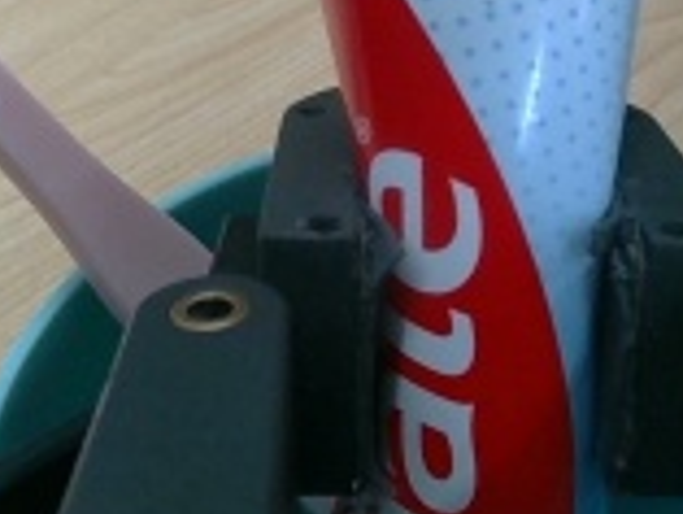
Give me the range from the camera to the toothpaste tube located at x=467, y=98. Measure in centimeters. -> about 8.0 cm
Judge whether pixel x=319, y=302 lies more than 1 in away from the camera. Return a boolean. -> true
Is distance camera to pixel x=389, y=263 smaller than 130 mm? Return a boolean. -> true
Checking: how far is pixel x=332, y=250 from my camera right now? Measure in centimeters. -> about 8.1 cm
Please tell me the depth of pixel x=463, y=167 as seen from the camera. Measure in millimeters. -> about 82 mm
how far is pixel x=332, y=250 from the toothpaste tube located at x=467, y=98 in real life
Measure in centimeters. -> about 1.7 cm
